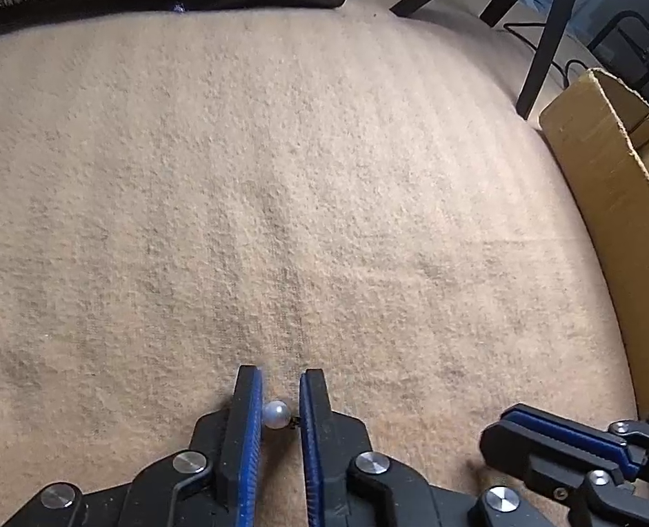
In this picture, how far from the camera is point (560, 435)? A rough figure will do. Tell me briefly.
About 13 centimeters from the camera.

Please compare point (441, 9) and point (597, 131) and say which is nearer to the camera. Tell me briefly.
Point (597, 131) is closer to the camera.

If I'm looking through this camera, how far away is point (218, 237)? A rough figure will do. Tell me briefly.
Estimated at 14 centimeters.

